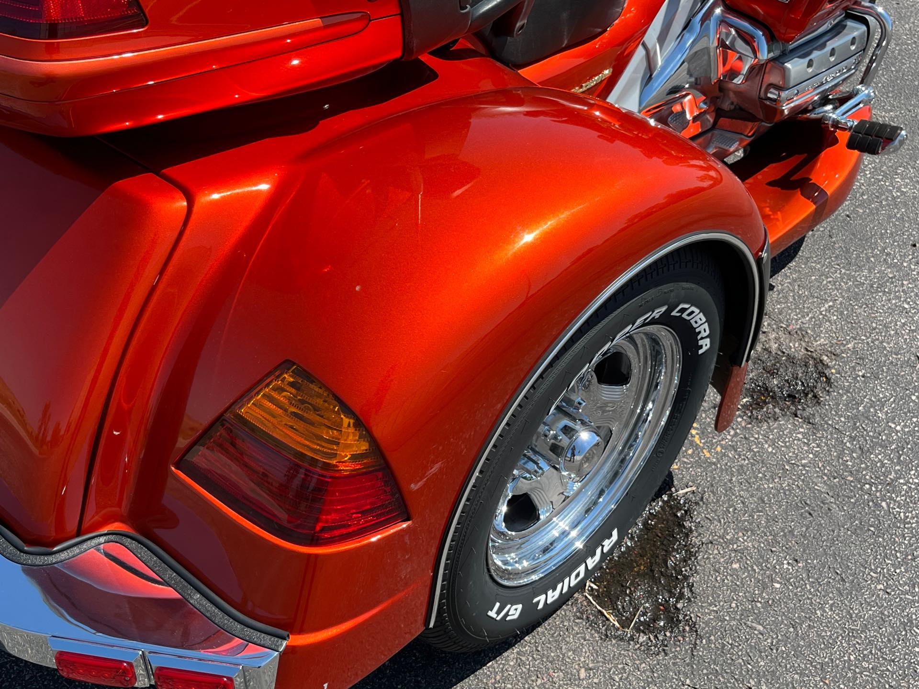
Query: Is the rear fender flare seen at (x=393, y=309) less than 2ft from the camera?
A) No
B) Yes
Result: A) No
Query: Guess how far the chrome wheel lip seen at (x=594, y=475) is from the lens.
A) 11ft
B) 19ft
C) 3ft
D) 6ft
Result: D) 6ft
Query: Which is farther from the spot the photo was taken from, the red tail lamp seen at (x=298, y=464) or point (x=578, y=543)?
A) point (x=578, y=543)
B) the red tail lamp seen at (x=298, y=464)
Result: A) point (x=578, y=543)
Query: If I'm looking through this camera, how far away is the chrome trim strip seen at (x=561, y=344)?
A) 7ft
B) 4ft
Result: B) 4ft
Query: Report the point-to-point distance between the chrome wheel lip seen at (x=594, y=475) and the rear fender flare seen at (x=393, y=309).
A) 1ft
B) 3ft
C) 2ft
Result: C) 2ft
